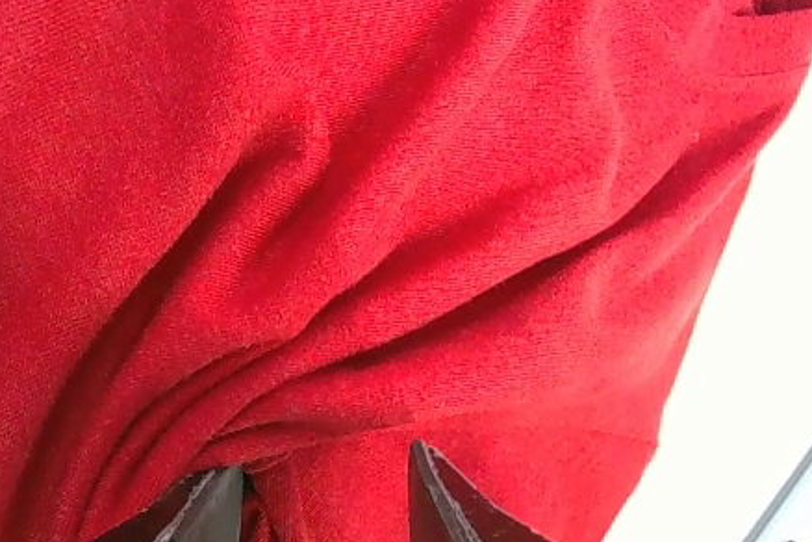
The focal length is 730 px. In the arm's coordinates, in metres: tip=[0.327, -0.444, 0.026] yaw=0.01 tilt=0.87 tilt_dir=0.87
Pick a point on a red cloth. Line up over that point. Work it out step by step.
Red cloth: pixel (102, 214)
Where the gripper would land: (288, 453)
Offset right in the picture ≈ -0.036 m
Offset up in the picture ≈ 0.051 m
Picture right, in the arm's axes = (cos(yaw), sin(yaw)) = (cos(0.01), sin(0.01)) = (1.000, 0.010)
Picture up, in the arm's axes = (-sin(yaw), cos(yaw)) = (-0.010, 1.000)
Move = offset right × picture right + offset up × picture up = -0.036 × (1.000, 0.010) + 0.051 × (-0.010, 1.000) = (-0.037, 0.051) m
Target = tip + move = (0.327, -0.444) + (-0.037, 0.051) = (0.290, -0.393) m
Distance to move = √((-0.037)² + 0.051²) = 0.063 m
Lined up before the move (within 0.02 m)? 0.063 ≥ 0.02, so no
